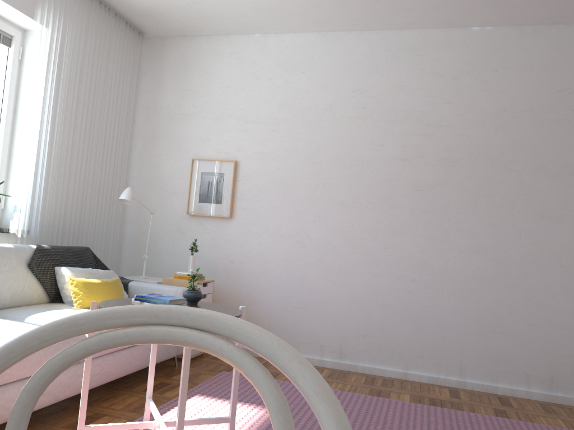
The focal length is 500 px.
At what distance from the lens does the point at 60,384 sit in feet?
8.07

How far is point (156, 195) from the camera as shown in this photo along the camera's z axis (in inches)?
187

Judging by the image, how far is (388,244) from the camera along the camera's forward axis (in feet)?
13.5

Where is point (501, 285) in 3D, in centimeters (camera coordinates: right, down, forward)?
(167, 48, 388)

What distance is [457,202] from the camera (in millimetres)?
4006

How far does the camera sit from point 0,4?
3.37 metres

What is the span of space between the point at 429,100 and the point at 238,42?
1833 millimetres

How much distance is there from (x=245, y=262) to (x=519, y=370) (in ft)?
7.82

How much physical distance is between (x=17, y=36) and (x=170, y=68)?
140 cm

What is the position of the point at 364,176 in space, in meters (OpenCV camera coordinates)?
(0.65, -0.40, 4.22)

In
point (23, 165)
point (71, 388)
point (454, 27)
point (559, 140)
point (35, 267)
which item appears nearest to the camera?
point (71, 388)

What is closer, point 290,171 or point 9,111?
point 9,111

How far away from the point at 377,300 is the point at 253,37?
263 cm

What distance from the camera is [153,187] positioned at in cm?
476

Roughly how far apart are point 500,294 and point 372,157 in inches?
59.0

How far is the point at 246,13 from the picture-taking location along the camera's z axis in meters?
4.17

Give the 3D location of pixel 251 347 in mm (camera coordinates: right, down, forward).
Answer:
(-32, 111, 444)

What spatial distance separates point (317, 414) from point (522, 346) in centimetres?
394

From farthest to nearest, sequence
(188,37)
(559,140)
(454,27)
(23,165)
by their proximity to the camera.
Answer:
(188,37)
(454,27)
(559,140)
(23,165)

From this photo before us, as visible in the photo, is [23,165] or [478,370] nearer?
[23,165]

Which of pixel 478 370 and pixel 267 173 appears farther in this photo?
pixel 267 173

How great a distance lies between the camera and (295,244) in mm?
4347

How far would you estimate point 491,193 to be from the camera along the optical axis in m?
3.94
